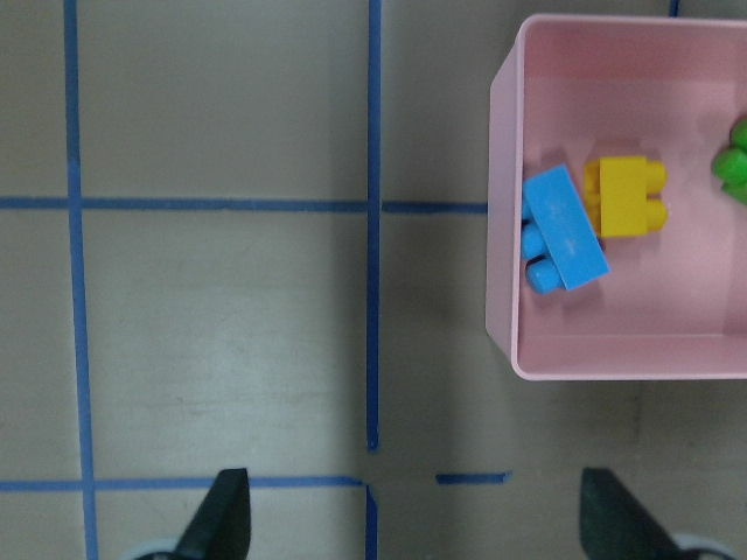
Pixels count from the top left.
How much should the end effector move right or left, up or down, and forward or back to get to the yellow block? Answer: Right 0.176 m, up 0.102 m, forward 0.276 m.
